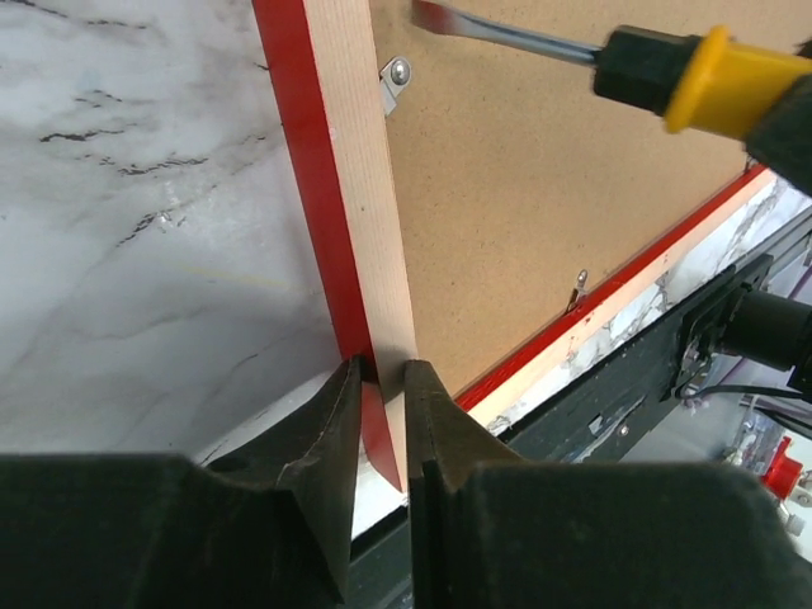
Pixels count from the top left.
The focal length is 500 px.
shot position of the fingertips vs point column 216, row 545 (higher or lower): Higher
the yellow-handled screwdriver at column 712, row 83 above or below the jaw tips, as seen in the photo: Above
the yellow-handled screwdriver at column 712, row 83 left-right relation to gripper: Right
